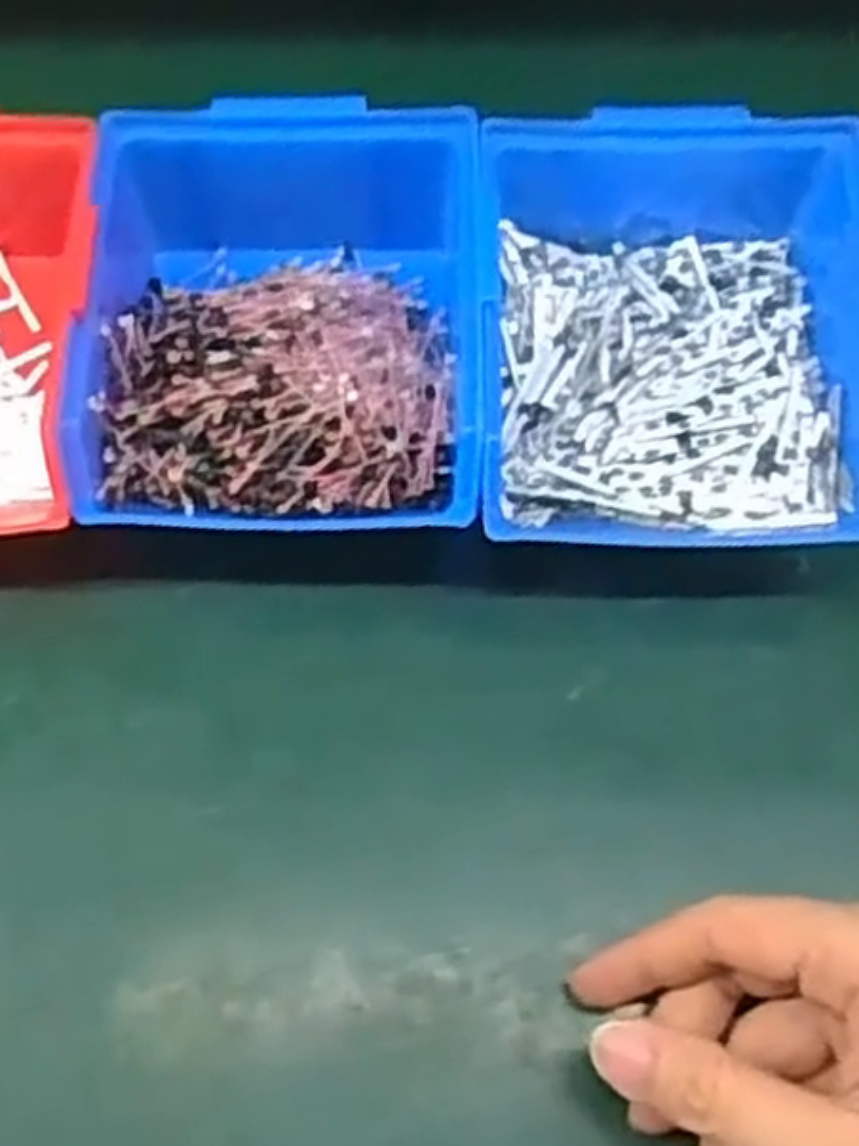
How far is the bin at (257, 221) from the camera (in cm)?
41.4
